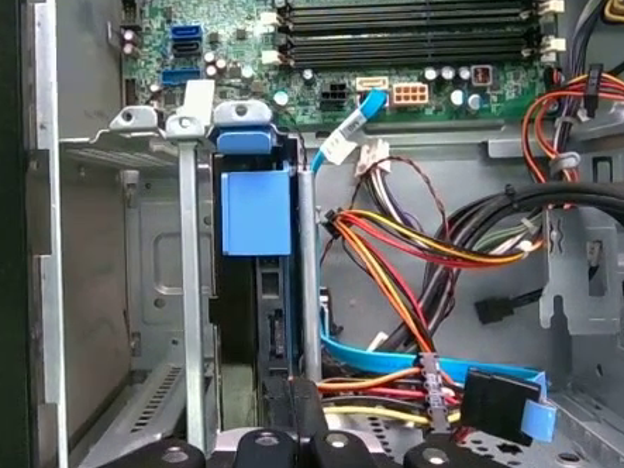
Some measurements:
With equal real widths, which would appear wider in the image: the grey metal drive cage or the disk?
the disk
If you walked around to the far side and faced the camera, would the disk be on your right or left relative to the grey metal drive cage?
left
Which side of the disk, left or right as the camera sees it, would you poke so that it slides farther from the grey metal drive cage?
left
